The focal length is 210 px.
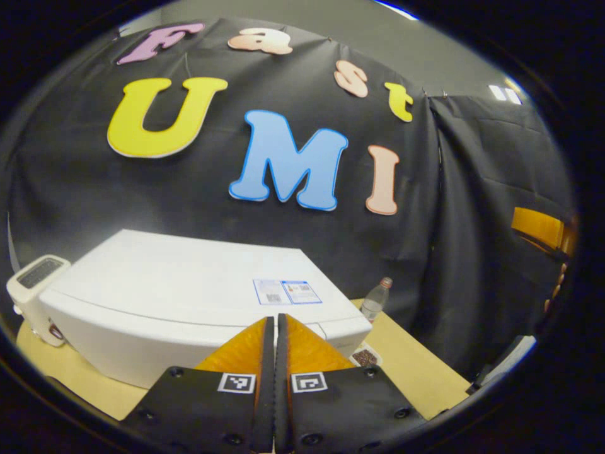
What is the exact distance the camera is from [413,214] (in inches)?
33.29

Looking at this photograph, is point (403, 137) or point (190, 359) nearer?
point (190, 359)

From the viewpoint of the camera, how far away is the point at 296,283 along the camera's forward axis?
0.31 meters

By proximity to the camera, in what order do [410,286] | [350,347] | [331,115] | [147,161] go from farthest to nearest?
[410,286]
[331,115]
[147,161]
[350,347]

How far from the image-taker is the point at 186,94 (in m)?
0.40

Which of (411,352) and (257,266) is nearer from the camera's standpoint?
(257,266)

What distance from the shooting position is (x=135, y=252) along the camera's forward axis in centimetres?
25.0

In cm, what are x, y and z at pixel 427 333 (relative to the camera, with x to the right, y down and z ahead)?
(69.4, 61.5, 77.0)

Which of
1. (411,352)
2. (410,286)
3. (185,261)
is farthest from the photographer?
(410,286)

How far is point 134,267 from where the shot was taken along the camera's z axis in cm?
21.1

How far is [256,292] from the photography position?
0.26 metres

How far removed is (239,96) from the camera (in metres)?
0.48

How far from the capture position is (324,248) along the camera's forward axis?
706 mm

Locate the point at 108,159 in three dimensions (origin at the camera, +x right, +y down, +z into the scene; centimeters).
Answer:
(-52.0, -22.5, 32.8)

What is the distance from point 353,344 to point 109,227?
655 millimetres

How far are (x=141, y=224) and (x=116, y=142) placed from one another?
289 millimetres

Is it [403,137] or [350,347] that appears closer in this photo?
[350,347]

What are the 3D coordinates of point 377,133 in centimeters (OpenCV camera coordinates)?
(32.6, -43.8, 72.0)

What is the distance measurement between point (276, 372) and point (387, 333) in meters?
0.68

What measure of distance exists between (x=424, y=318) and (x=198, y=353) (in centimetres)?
109.5

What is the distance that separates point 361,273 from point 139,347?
790 mm

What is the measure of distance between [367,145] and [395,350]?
82.8 centimetres

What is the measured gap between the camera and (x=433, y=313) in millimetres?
779
